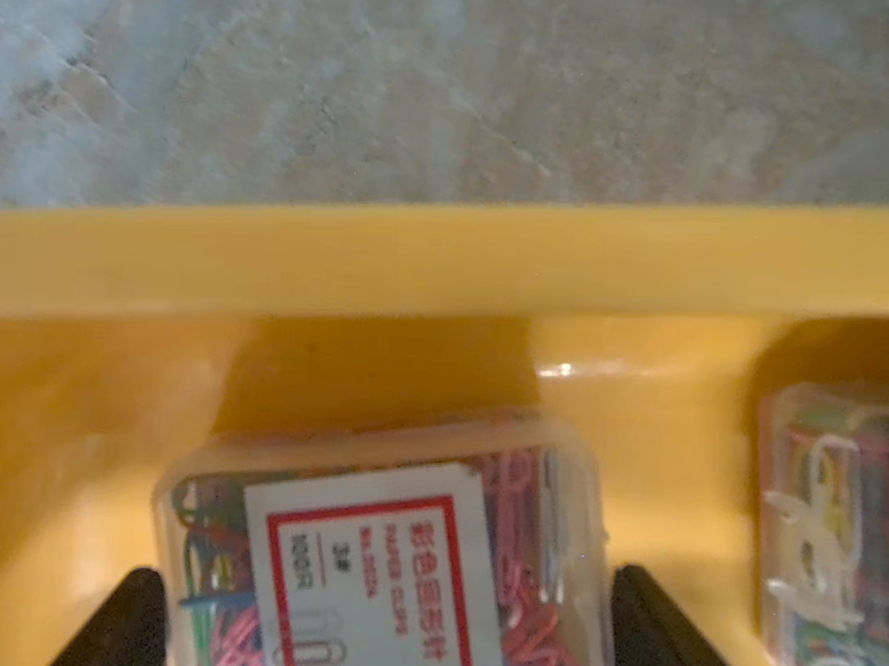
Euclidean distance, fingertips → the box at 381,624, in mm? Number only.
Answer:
5
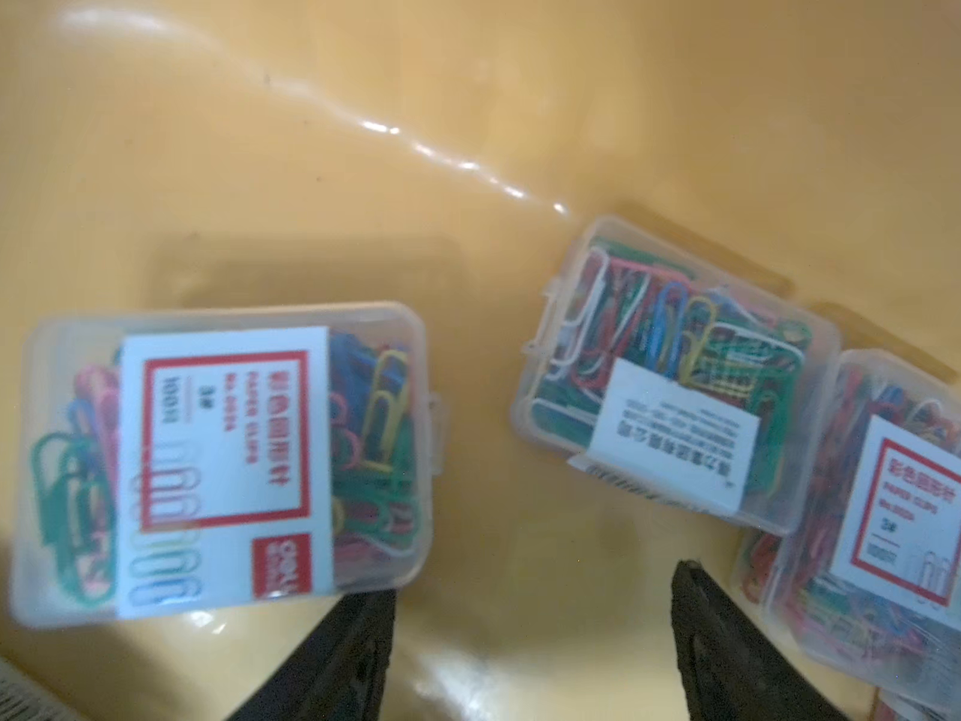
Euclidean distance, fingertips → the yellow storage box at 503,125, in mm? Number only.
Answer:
102
